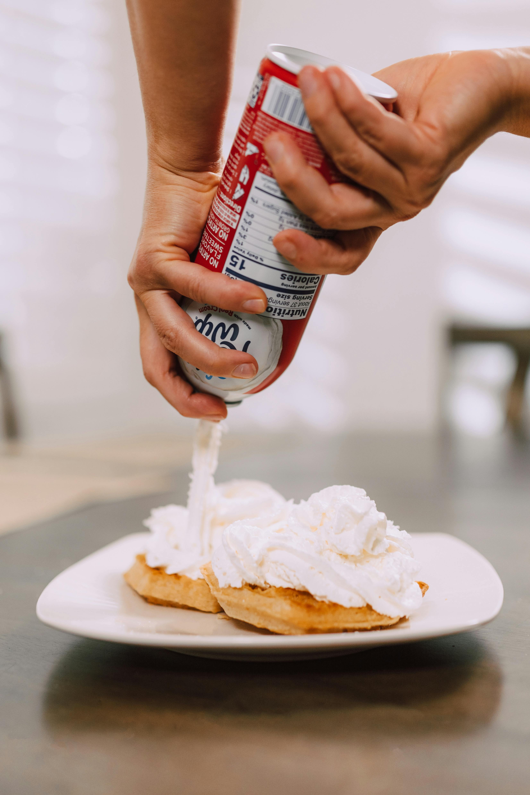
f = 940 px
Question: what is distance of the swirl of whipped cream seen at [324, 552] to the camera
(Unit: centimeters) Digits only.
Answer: 42.8

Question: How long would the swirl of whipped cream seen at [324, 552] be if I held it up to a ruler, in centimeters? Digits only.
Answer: 8.9

